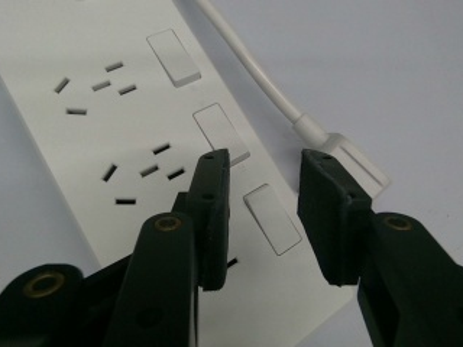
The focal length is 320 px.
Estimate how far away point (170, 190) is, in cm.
13.2
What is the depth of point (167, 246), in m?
0.064
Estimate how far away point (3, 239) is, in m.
0.135
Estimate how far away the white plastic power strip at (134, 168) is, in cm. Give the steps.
Real size: about 8.4 cm
Edges: (69, 206), (240, 108)
Size in pixels = sqrt((240 - 69)^2 + (206 - 108)^2) = 197 px
Distance from the camera = focal length * real size / size in pixels = 320 * 8.4 / 197 = 13.6 cm
